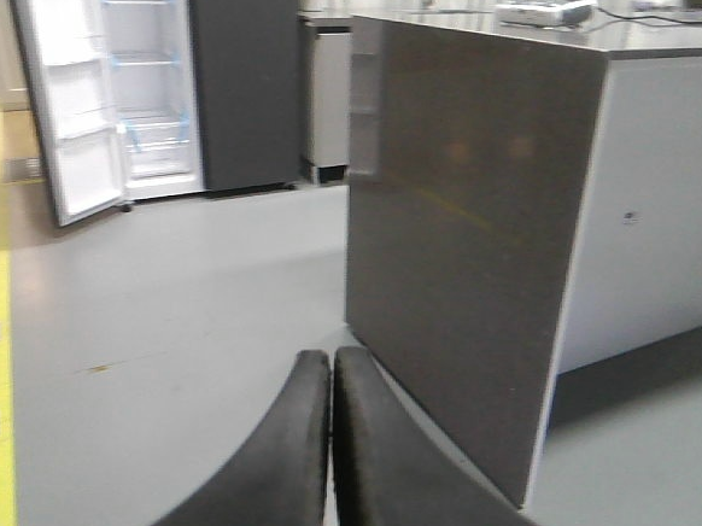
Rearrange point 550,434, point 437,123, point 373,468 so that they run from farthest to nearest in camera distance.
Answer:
point 550,434
point 437,123
point 373,468

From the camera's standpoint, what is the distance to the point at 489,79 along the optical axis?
1102mm

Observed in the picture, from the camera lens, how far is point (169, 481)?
4.214 feet

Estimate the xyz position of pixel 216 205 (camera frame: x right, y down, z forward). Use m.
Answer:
(-0.631, -0.269, 2.767)

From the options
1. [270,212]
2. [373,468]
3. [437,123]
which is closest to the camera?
[373,468]

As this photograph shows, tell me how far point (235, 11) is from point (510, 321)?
78.67 inches

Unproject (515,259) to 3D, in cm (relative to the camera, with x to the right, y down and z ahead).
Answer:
(31.1, -0.6, 114.3)

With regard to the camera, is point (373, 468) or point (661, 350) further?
point (661, 350)

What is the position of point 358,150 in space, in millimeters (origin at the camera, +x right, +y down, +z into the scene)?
(21, -302, 1583)

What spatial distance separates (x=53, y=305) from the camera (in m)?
1.918

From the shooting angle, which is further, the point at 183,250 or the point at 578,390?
the point at 183,250

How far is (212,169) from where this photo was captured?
279.3cm

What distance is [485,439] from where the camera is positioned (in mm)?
1336

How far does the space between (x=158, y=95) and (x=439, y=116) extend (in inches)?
87.37

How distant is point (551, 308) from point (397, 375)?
2.099ft

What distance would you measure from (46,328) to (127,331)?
0.246m

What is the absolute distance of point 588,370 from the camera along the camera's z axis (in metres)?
1.694

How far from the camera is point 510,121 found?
1079mm

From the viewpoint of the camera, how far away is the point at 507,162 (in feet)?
3.637

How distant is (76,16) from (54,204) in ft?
2.381

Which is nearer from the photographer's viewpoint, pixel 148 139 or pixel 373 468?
pixel 373 468

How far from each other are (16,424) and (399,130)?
115.5 cm

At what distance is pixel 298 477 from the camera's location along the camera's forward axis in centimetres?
7.4
